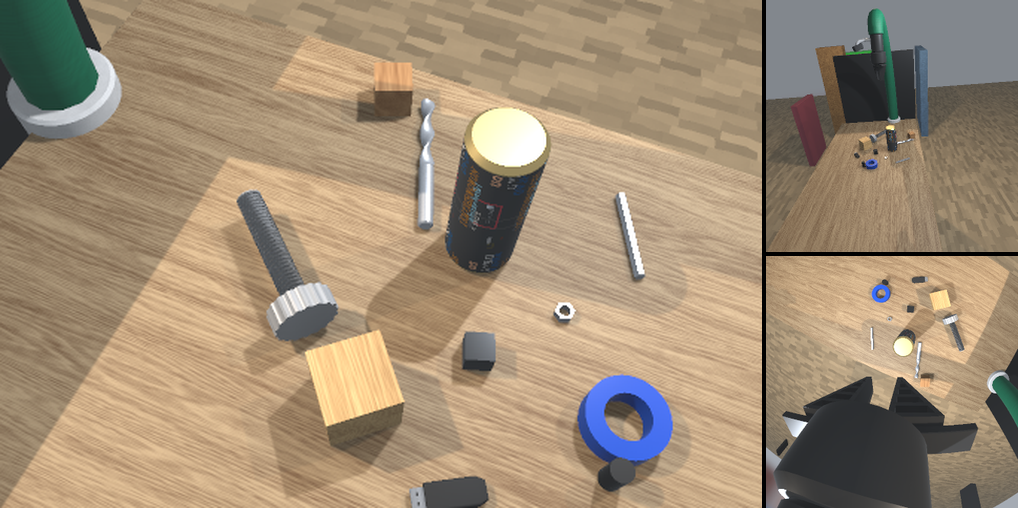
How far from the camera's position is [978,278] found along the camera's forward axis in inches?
14.23

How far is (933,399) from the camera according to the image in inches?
64.30

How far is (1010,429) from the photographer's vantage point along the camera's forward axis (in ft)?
1.580

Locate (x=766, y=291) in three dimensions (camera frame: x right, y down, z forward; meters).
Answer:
(-0.625, -0.386, 0.499)

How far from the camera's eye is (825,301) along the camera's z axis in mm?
482

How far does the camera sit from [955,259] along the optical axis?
34.9 centimetres

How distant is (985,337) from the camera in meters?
0.443

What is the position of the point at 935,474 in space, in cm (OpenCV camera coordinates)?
(67.2, 157.7, 228.8)

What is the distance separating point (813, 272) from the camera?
438 millimetres

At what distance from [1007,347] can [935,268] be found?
0.370 metres

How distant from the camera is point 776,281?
47.1cm

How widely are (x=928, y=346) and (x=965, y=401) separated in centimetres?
26.5

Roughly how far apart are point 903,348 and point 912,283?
22.3 centimetres

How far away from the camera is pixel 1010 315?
39.1 centimetres

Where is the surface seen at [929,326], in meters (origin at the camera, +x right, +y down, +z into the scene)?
(0.118, -0.173, 0.464)
